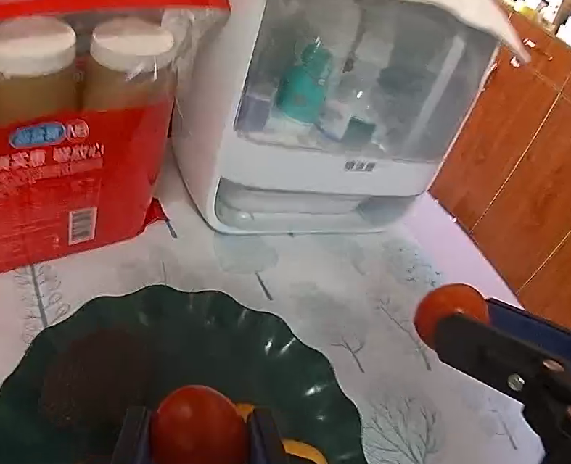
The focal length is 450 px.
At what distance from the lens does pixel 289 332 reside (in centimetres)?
32.8

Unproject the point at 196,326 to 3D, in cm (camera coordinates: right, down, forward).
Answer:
(-6.4, 6.8, 31.4)

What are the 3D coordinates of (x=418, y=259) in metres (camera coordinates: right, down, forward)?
(0.156, 0.027, 0.503)

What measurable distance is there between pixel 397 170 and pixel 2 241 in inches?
13.52

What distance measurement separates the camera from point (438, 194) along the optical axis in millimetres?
2089

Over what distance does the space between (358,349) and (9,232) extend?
0.297 meters

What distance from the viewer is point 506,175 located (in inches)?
68.73

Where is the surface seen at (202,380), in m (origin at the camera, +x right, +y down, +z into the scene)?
(-0.056, 0.102, 0.292)

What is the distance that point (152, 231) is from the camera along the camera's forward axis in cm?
39.6

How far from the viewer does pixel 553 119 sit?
1.520 meters

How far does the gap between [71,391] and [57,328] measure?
66 millimetres

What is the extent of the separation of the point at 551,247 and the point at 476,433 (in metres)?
1.565

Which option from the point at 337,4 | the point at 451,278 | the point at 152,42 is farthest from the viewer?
the point at 451,278

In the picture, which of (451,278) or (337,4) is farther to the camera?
(451,278)

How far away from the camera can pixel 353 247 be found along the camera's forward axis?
0.474 meters

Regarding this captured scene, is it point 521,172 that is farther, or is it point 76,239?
point 521,172

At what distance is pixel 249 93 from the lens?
0.322m

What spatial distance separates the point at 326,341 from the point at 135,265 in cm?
17.3

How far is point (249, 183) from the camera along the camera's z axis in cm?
36.5

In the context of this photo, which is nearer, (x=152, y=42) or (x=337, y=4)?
(x=152, y=42)

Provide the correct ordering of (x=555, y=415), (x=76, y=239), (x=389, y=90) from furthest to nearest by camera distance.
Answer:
(x=389, y=90), (x=76, y=239), (x=555, y=415)

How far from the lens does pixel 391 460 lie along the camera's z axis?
304mm
